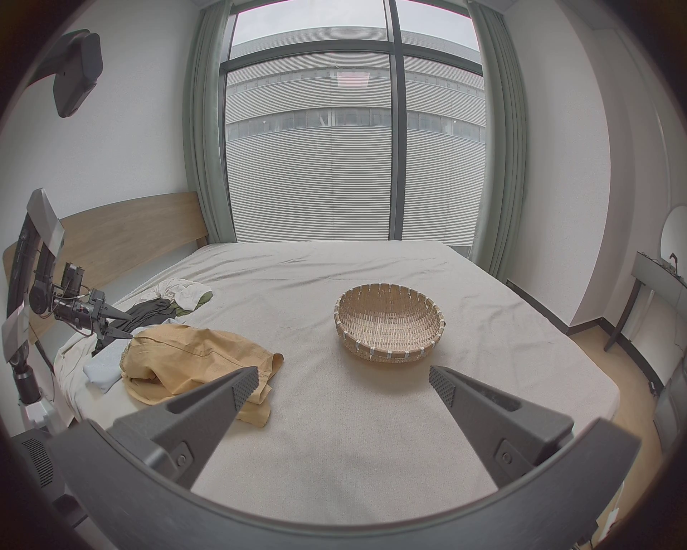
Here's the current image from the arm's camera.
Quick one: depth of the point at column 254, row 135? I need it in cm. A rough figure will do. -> 118 centimetres
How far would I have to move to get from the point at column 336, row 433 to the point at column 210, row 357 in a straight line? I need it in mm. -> 285 millimetres
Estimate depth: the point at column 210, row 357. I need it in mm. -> 312 millimetres
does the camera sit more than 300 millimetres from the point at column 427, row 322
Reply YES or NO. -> YES
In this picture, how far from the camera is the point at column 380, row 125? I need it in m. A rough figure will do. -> 1.17 metres
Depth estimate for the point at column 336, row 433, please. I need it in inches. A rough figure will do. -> 10 inches
